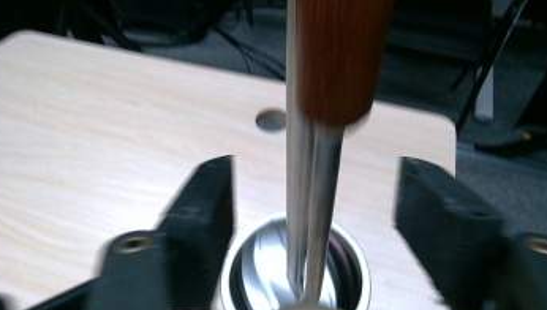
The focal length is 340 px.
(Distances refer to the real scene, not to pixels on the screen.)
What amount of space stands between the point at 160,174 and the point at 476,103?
133.4 centimetres

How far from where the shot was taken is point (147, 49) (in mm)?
1679

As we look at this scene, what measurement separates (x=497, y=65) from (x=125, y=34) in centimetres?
177.4

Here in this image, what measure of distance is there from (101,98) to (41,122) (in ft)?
0.285

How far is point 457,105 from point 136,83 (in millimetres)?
1277

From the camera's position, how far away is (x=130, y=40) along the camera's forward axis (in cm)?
154.9

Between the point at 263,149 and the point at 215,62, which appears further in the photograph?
the point at 215,62

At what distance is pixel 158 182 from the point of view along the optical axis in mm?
426

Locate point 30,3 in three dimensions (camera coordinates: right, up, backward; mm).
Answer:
(-906, 565, -1318)

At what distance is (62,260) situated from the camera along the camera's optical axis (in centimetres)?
36.4

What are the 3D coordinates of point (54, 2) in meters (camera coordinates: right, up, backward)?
(-0.861, 0.601, -1.384)

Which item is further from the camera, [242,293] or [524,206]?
[524,206]

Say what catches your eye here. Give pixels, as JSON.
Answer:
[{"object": "handle", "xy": [342, 43]}]

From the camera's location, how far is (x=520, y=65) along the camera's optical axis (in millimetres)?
1567

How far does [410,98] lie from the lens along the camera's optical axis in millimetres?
1414

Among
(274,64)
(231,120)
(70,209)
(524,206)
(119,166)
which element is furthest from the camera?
(274,64)

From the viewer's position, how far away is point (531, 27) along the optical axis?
5.839 feet

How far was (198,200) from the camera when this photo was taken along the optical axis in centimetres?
7.9
